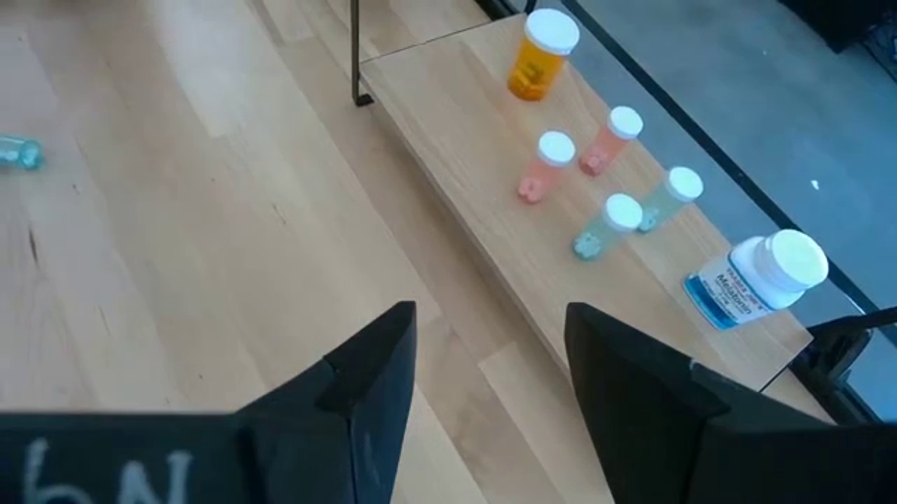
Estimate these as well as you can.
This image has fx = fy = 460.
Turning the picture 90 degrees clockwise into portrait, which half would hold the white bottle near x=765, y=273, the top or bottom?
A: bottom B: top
A
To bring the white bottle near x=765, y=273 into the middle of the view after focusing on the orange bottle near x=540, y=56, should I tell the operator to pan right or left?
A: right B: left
A
